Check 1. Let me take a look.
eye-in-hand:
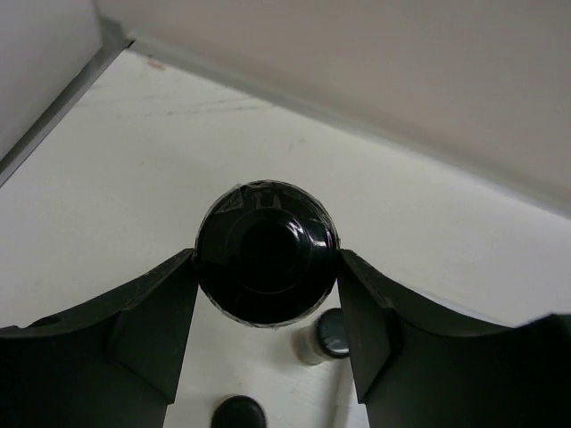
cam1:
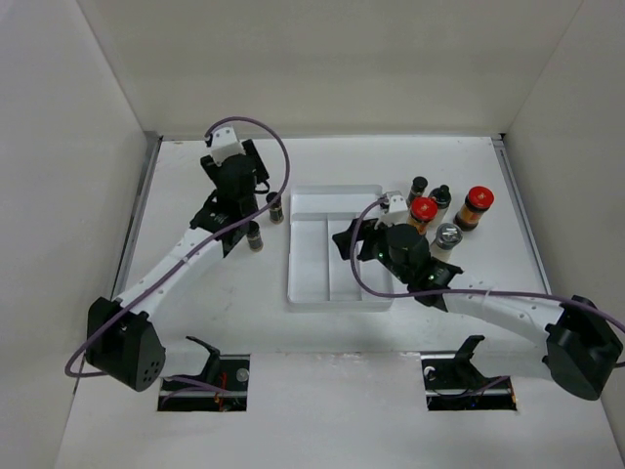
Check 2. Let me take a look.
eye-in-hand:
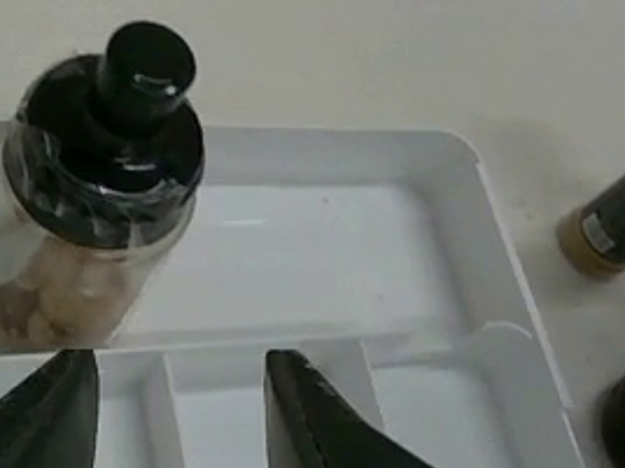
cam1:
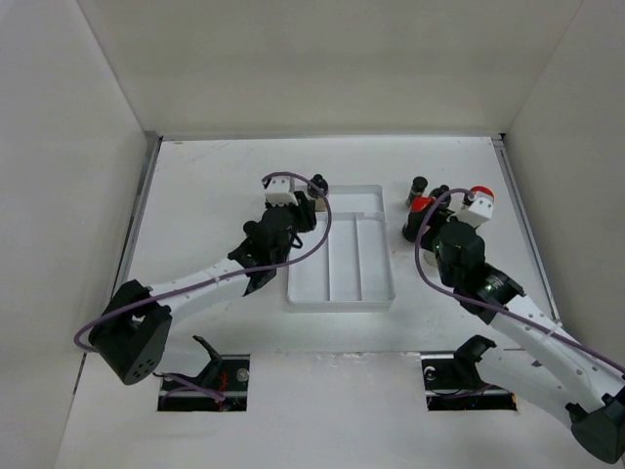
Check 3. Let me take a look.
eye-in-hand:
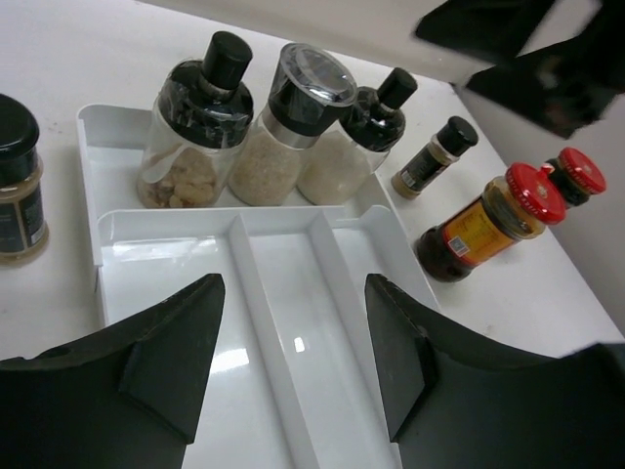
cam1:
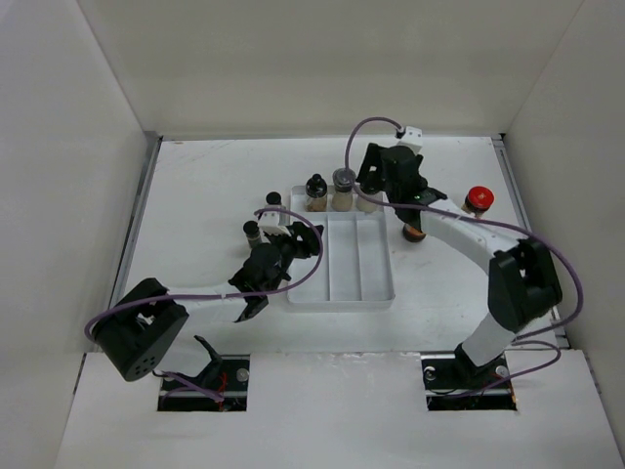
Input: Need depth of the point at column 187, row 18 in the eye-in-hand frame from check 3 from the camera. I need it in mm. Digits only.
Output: 458
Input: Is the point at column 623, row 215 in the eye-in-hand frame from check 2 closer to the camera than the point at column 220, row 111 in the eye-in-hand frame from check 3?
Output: No
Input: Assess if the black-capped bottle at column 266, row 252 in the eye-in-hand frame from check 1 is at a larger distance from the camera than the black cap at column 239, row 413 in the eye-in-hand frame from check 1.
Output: No
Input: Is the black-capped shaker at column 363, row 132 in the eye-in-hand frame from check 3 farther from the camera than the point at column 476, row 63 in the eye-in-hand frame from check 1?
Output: No
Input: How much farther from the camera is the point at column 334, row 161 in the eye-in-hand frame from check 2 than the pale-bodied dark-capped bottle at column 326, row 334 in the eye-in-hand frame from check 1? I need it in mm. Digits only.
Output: 134
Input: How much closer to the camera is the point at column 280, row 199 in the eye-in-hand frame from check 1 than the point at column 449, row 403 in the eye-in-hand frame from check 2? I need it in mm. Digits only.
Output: 265
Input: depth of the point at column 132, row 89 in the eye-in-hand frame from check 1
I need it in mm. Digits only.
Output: 493
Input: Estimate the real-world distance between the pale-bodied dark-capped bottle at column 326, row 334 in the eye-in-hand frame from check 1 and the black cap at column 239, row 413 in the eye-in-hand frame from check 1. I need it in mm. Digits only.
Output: 88
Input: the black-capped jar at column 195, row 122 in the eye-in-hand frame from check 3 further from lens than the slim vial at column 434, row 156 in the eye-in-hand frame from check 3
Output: No
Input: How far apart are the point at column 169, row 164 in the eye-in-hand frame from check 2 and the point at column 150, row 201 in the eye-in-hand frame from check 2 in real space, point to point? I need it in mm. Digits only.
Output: 13
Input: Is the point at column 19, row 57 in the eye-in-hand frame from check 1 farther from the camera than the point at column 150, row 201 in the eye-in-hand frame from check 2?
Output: Yes
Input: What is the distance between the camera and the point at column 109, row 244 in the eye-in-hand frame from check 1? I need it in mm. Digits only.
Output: 391
